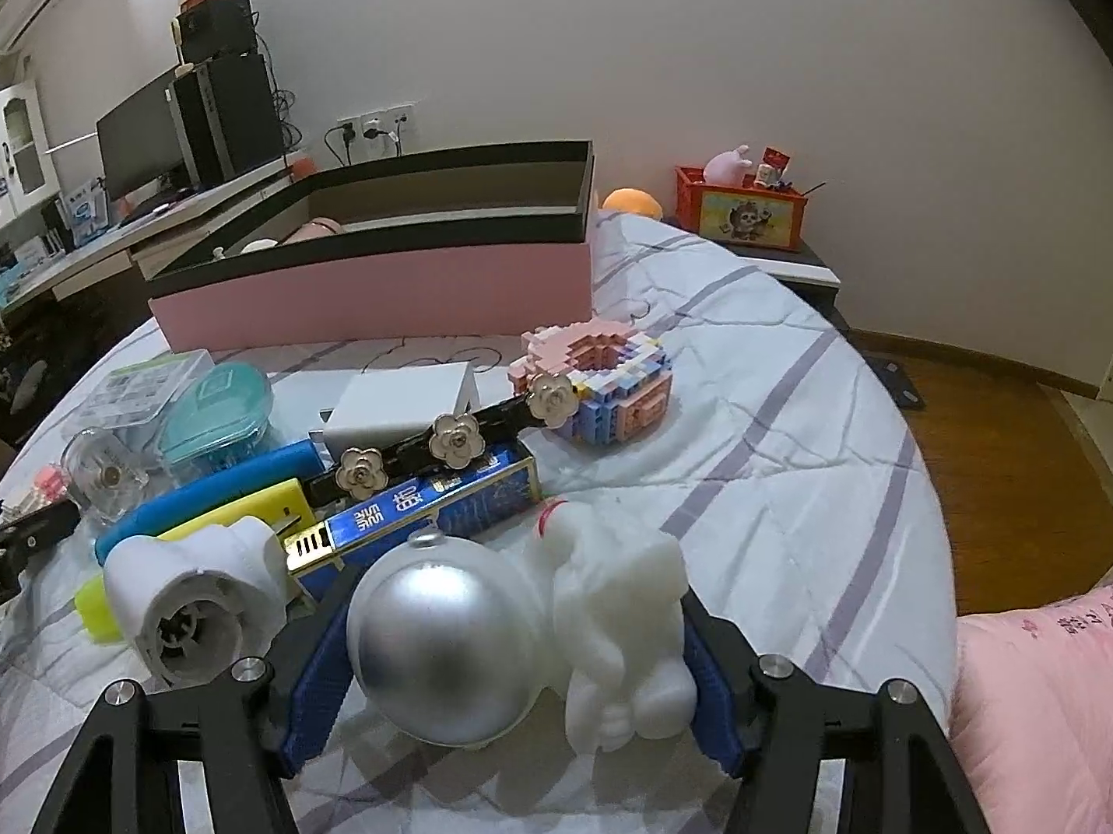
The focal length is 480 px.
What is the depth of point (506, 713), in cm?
8.3
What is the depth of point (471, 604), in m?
0.083
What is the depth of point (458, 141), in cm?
114.8
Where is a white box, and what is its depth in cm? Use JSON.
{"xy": [394, 404], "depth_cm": 16.2}
